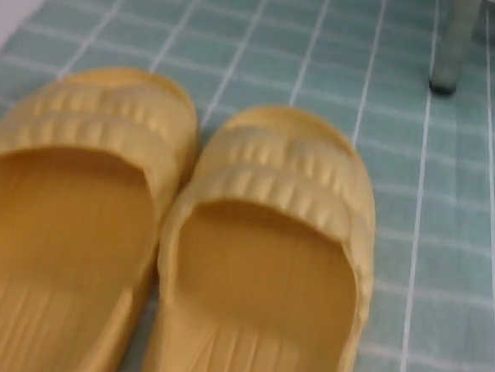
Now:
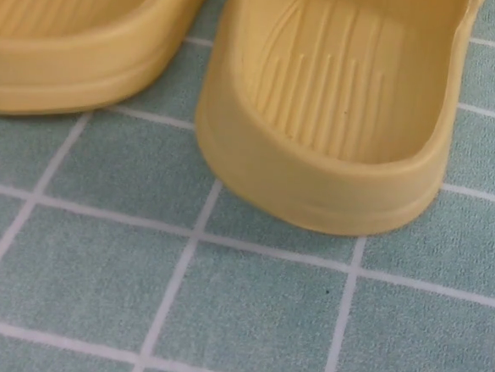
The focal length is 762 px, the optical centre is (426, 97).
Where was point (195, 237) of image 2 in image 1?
out of view
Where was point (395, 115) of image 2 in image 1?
out of view
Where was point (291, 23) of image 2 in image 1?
[205, 356]
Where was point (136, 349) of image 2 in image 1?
out of view
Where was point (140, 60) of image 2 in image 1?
out of view
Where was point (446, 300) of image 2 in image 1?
out of view
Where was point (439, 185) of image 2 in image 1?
out of view
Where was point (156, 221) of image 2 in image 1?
out of view
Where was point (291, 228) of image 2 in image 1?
out of view
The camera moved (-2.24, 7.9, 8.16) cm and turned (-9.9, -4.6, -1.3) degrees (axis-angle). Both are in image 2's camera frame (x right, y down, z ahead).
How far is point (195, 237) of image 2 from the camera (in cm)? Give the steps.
Match in image 1: out of view, so can't triangulate
Depth by eye ≈ 22.6 cm
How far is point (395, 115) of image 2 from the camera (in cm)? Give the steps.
Match in image 1: out of view, so can't triangulate
Depth by eye ≈ 25.7 cm
